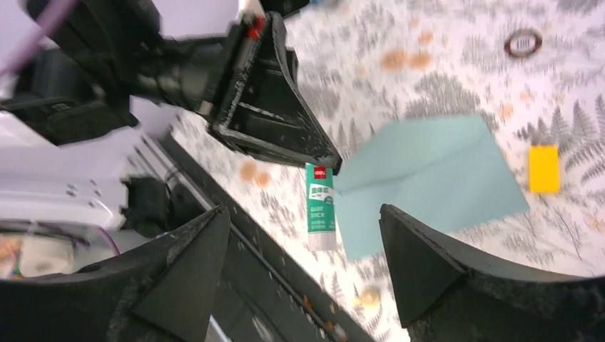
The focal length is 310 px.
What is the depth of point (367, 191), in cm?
43.1
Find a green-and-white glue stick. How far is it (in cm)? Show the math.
Pixel: (320, 187)
Edge pixels: (319, 167), (322, 250)
Size in the image = sqrt((322 - 319)^2 + (250 - 167)^2) = 83 px
Actual size: about 5.7 cm
Distance from the camera = focal length * actual size / size in the image = 310 * 5.7 / 83 = 21.3 cm
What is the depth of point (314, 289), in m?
0.433
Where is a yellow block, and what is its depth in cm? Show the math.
Pixel: (545, 183)
Edge pixels: (544, 146), (544, 192)
Size in the image = 192 - 146 = 46 px
Actual size: about 5.2 cm
Distance from the camera = focal length * actual size / size in the image = 310 * 5.2 / 46 = 35.0 cm
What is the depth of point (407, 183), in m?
0.408
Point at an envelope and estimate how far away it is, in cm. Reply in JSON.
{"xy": [429, 167], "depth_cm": 40.0}
